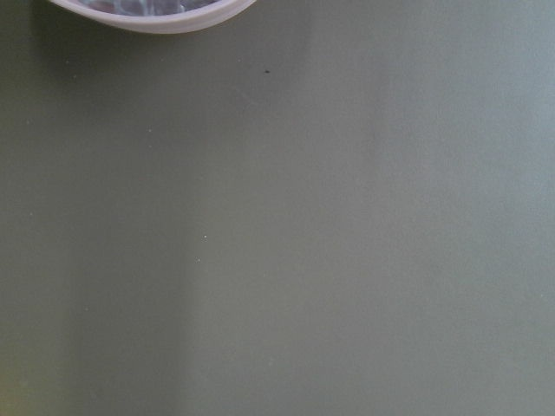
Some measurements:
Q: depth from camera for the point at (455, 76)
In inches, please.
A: 11.9
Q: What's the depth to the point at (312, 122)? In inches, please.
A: 11.9
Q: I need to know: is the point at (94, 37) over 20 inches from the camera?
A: No.
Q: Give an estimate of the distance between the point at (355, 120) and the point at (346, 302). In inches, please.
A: 5.5
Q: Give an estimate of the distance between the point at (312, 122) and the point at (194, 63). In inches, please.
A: 3.8
